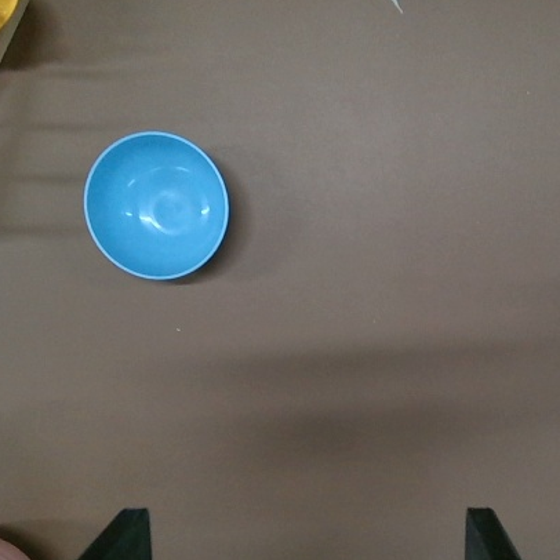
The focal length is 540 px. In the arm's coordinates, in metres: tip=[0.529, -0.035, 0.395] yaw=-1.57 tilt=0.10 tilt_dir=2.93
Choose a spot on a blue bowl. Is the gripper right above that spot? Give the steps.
Blue bowl: pixel (156, 200)
Where the gripper would land: (341, 306)
Offset right in the picture ~ -0.180 m
Offset up in the picture ~ 0.111 m
Picture right, in the arm's axes = (cos(yaw), sin(yaw)) = (cos(-1.57), sin(-1.57)) = (0.001, -1.000)
Picture up, in the arm's axes = (-sin(yaw), cos(yaw)) = (1.000, 0.001)
Move = offset right * picture right + offset up * picture up = -0.180 * (0.001, -1.000) + 0.111 * (1.000, 0.001) = (0.111, 0.180) m
New position = tip + move = (0.529, -0.035) + (0.111, 0.180) = (0.640, 0.145) m
Length of the move = sqrt(0.111**2 + 0.180**2) = 0.211 m
Lined up (within 0.02 m)? 0.211 >= 0.02, so no
